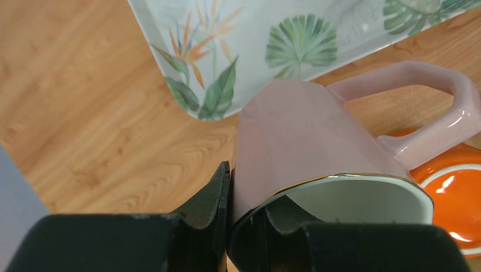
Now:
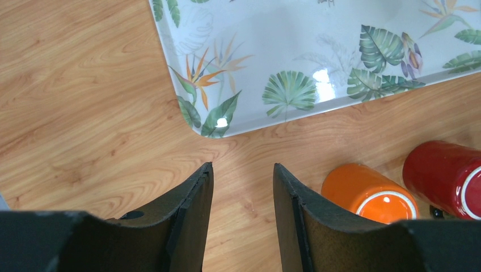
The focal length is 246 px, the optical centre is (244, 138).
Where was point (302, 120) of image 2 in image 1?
[323, 79]
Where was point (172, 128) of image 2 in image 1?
[171, 115]
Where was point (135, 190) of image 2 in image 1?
[148, 188]
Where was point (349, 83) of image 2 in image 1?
[385, 13]
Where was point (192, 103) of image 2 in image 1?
[186, 83]
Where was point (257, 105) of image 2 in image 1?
[260, 70]
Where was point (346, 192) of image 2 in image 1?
hidden
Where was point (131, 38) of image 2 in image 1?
[112, 23]
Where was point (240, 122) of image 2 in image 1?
[243, 96]
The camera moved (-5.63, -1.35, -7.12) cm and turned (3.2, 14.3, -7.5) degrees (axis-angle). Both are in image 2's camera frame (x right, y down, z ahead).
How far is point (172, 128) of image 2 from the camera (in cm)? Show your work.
Same point in image 1: (171, 115)
Lens distortion: small
Without the rotation = (171, 115) rotated by (-3.2, -14.3, 7.5) degrees = (101, 112)
Parallax in x = 101 - 172 = -71 px
Pixels from centre = 101 - 244 = -143 px
Depth = (focal length * move right - pixels from centre * move ahead) / parallax = (246 * (-5.63) - (-143) * (-7.12)) / (-71) = (-1384.98 - 1018.16) / (-71) = -2403.14 / (-71) = 33.8 cm
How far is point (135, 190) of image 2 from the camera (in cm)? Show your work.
Same point in image 1: (148, 188)
Lens distortion: small
Without the rotation = (148, 188) rotated by (-3.2, -14.3, 7.5) degrees = (58, 192)
Parallax in x = 58 - 135 = -77 px
Pixels from centre = 58 - 244 = -186 px
Depth = (focal length * move right - pixels from centre * move ahead) / parallax = (246 * (-5.63) - (-186) * (-7.12)) / (-77) = (-1384.98 - 1324.32) / (-77) = -2709.3 / (-77) = 35.2 cm
